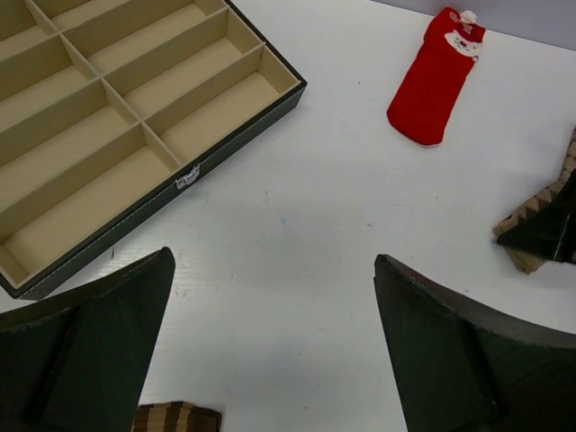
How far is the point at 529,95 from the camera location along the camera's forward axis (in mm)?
542

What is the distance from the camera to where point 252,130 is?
0.376 meters

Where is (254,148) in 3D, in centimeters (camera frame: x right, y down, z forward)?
(-3.7, -7.9, 40.3)

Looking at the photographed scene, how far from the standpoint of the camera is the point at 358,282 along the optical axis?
15.50 inches

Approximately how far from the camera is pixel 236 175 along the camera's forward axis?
0.390 metres

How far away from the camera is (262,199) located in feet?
1.281

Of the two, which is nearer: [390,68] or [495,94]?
[390,68]

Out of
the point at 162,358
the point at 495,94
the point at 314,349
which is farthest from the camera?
the point at 495,94

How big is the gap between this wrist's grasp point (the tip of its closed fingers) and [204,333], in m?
0.227

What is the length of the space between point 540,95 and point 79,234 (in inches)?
26.29

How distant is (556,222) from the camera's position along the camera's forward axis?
0.378 meters

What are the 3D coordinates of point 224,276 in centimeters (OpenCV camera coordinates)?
(-6.3, 6.0, 36.0)

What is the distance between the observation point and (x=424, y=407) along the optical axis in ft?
0.311

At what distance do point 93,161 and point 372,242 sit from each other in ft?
0.996

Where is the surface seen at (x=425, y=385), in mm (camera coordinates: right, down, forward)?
(38, 45, 95)

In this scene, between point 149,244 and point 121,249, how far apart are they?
0.086 ft

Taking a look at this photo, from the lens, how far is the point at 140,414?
0.306m

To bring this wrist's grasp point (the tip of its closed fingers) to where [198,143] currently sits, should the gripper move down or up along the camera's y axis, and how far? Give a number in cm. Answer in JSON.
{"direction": "up", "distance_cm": 9.9}

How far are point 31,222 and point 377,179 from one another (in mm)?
371

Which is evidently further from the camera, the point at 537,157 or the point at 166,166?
the point at 537,157

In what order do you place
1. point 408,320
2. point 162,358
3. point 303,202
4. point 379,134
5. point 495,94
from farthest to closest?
point 495,94 > point 379,134 > point 303,202 > point 162,358 > point 408,320

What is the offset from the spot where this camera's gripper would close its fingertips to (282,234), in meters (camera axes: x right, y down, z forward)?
(0.001, 0.000, 0.237)

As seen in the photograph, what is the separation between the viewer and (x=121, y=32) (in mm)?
383

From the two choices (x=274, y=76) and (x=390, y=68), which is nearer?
(x=274, y=76)

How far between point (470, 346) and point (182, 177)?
29.6 centimetres

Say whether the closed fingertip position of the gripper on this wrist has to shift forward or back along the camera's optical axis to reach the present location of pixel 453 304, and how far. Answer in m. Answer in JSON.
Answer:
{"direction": "back", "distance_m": 0.059}

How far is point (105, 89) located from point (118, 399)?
32.4 centimetres
